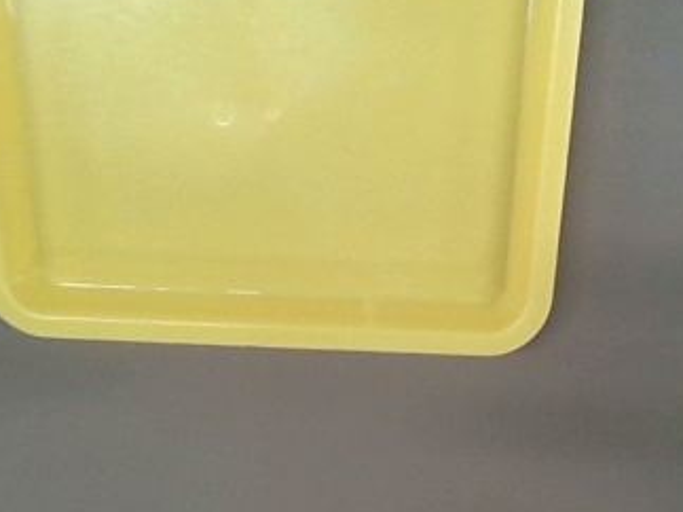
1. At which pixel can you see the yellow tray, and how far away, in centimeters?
(267,94), 48.6 cm
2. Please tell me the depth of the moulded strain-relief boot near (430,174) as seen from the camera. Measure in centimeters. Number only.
Not visible
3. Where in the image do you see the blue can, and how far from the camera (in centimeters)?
Not found
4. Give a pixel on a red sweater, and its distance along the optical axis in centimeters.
Not in the image
